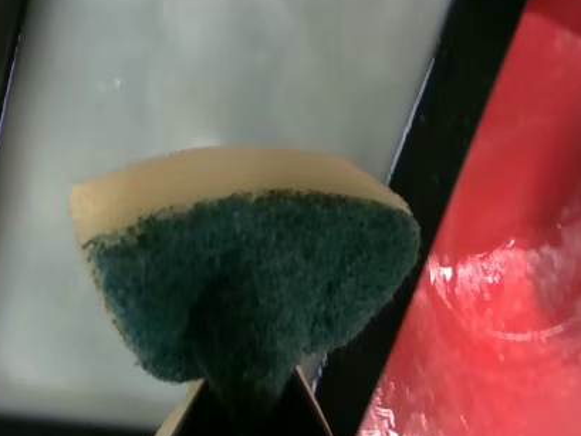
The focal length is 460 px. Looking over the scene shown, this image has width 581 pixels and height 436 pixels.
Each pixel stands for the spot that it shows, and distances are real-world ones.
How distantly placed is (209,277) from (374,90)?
0.17m

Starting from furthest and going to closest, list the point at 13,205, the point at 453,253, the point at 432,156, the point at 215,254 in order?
the point at 453,253 → the point at 432,156 → the point at 13,205 → the point at 215,254

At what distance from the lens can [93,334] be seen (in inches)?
7.96

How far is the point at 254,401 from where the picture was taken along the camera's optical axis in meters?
0.07

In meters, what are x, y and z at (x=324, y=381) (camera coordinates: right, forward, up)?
(0.017, 0.237, -0.084)

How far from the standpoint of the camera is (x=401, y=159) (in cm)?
22.4

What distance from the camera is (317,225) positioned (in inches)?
2.97

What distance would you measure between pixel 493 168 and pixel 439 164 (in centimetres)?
6.3

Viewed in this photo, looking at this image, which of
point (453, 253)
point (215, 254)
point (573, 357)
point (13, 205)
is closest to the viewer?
point (215, 254)

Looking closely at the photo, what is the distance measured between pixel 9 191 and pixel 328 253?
156 millimetres

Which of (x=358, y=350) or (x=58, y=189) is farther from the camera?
(x=358, y=350)

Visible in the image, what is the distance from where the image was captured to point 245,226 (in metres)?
0.07

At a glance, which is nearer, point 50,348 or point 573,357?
point 50,348

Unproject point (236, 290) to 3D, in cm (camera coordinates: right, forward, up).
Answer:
(-0.9, 7.3, -1.2)

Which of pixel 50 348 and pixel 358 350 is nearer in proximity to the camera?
pixel 50 348

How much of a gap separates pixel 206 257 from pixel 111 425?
0.612ft

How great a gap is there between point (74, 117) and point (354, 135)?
122mm

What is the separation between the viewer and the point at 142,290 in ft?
0.23

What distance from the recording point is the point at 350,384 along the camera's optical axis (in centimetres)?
22.1

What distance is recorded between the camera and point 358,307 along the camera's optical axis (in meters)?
0.09

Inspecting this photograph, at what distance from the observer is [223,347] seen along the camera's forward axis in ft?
0.24

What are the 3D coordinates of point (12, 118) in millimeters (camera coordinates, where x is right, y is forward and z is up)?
(-109, 172, 39)

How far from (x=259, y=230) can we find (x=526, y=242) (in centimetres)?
24.0
